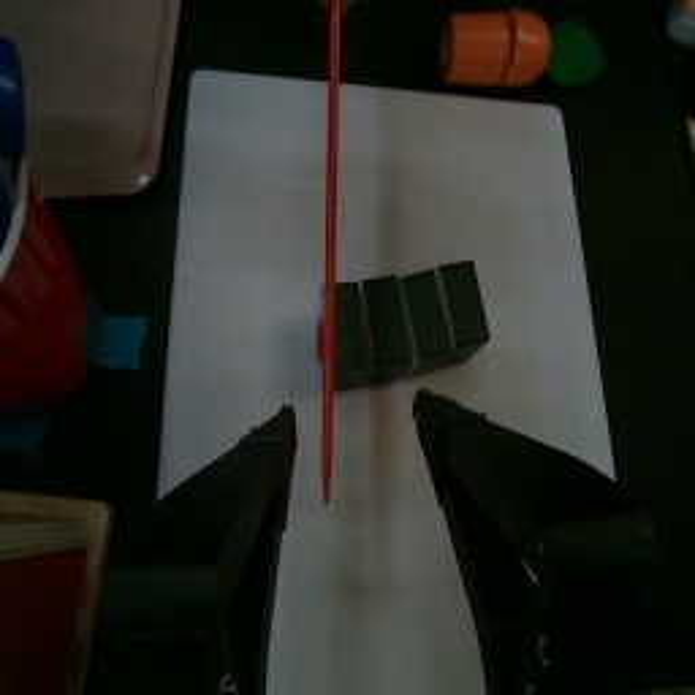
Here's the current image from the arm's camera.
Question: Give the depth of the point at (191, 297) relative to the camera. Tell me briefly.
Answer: Maybe 25.5 centimetres.

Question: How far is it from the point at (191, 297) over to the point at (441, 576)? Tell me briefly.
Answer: Straight line: 19.2 centimetres.

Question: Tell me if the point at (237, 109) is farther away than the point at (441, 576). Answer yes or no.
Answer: Yes.

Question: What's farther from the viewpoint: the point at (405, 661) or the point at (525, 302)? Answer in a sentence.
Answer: It would be the point at (525, 302).

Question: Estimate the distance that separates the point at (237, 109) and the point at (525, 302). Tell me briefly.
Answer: About 21.6 centimetres apart.

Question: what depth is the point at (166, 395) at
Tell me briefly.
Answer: Maybe 24.2 centimetres.

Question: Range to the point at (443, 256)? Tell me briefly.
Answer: 27.6 centimetres from the camera.

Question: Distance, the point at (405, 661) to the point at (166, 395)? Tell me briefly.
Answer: About 17.4 centimetres.

